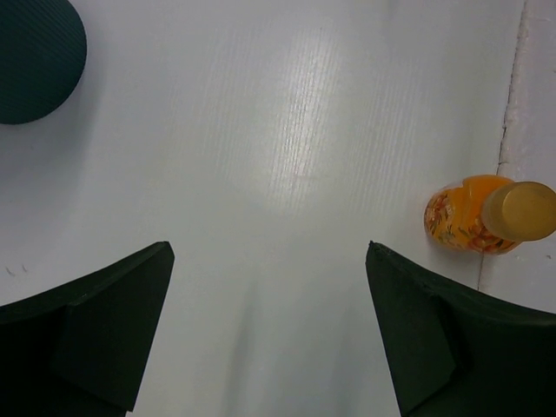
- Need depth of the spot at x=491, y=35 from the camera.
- 339 mm
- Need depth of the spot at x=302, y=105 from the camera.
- 350 mm
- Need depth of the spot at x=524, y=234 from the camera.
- 219 mm
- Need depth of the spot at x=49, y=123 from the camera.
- 373 mm
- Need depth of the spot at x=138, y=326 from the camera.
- 117 mm
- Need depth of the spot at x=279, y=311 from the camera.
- 337 mm
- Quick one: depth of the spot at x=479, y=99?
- 336 mm
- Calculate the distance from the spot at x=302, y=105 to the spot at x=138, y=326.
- 285 mm
